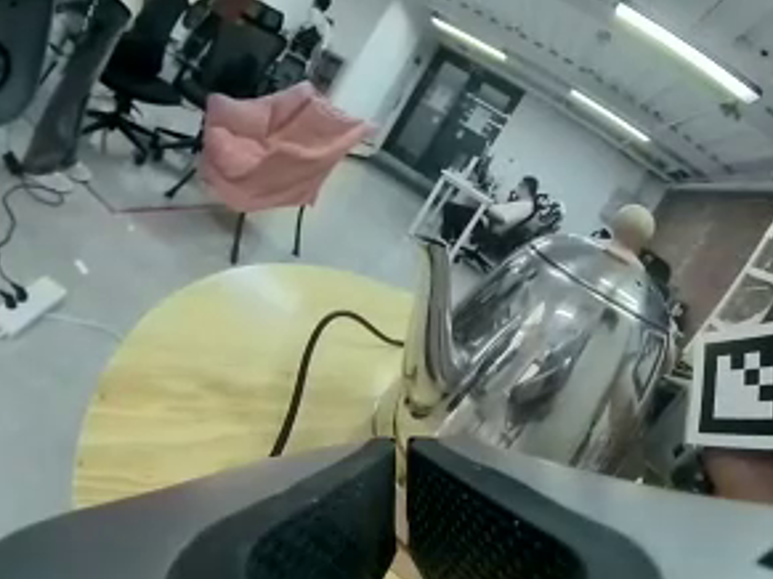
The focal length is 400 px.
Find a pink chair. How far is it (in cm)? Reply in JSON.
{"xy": [277, 147], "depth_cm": 173.9}
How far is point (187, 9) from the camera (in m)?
2.339
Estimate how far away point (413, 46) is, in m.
5.041
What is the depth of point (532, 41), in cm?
491.3
